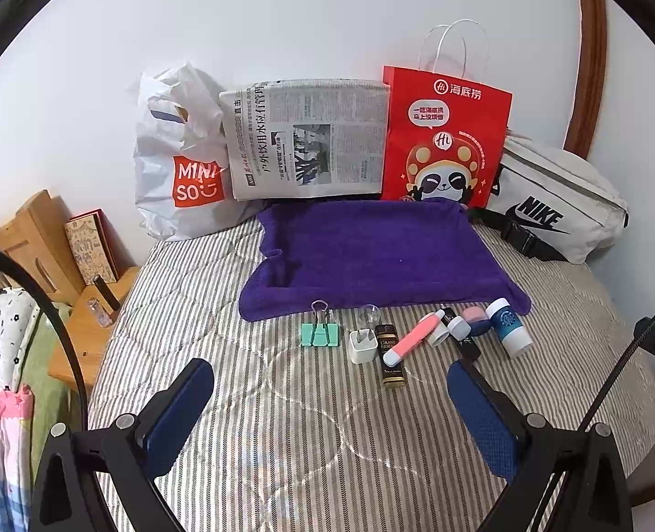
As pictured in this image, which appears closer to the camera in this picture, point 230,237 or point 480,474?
point 480,474

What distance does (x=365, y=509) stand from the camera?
6.82 inches

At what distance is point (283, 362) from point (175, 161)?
0.343m

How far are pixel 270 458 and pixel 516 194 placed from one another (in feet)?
1.915

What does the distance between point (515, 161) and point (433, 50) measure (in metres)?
0.270

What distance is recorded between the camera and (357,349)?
0.279 meters

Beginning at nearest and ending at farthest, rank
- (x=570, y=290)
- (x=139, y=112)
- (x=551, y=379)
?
(x=551, y=379) < (x=139, y=112) < (x=570, y=290)

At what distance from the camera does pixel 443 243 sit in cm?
44.6

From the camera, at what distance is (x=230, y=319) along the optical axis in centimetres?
34.2

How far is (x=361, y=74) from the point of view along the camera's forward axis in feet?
1.415

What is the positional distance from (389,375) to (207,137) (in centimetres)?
38.0

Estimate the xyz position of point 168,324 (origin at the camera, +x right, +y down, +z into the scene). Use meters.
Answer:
(-0.218, 0.077, 0.332)

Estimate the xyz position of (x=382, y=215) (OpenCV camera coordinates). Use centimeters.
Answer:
(9.6, -9.1, 48.3)

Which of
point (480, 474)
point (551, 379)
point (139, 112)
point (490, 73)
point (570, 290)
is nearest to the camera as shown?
point (480, 474)

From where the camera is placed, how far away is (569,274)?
0.399m

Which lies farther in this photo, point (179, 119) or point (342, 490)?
point (179, 119)

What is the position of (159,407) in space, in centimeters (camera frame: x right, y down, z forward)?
(-5.3, 4.3, 6.8)

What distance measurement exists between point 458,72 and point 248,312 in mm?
586

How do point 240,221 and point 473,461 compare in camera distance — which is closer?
point 473,461

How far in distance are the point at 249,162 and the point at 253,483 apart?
40.5 centimetres

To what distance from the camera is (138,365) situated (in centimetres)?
28.2

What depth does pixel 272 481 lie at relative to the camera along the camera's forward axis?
195 millimetres

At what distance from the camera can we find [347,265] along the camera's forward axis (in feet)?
1.334
